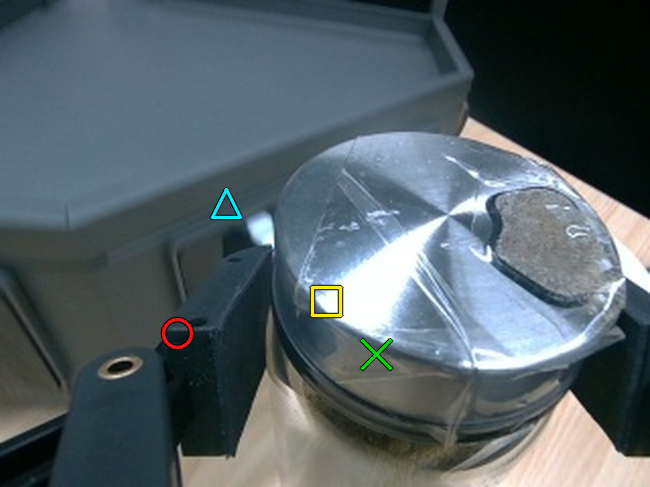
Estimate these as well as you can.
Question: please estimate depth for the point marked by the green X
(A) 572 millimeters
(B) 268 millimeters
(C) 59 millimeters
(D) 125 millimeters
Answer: (C)

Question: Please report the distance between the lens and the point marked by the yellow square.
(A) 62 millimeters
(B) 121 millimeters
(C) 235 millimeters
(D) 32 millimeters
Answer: (A)

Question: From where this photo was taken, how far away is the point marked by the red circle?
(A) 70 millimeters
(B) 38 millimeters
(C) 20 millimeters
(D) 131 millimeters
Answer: (A)

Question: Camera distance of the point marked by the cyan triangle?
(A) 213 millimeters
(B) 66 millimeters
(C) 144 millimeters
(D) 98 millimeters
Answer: (A)

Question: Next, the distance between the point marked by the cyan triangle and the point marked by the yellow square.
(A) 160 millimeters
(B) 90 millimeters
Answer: (A)

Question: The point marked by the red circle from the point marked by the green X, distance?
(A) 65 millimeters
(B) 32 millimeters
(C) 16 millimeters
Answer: (B)

